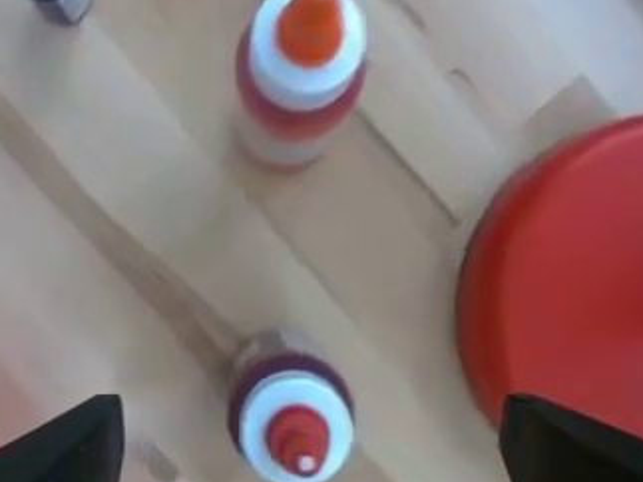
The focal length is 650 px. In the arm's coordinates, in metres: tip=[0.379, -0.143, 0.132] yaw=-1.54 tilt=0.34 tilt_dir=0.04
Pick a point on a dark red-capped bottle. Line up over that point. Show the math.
Dark red-capped bottle: at (285, 419)
Spot straight below the gripper: (313, 394)
Error right in the picture ≈ -0.006 m
Error up in the picture ≈ -0.006 m
Picture right, in the arm's axes = (cos(yaw), sin(yaw)) = (cos(-1.54), sin(-1.54)) = (0.031, -1.000)
Picture up, in the arm's axes = (-sin(yaw), cos(yaw)) = (1.000, 0.031)
Move = error right × picture right + error up × picture up = -0.006 × (0.031, -1.000) + (-0.006) × (1.000, 0.031) = (-0.006, 0.006) m
Target = tip + move = (0.379, -0.143) + (-0.006, 0.006) = (0.373, -0.137) m
Distance to move = √((-0.006)² + 0.006²) = 0.008 m
Lined up before the move (within 0.02 m)? 0.008 < 0.02, so yes
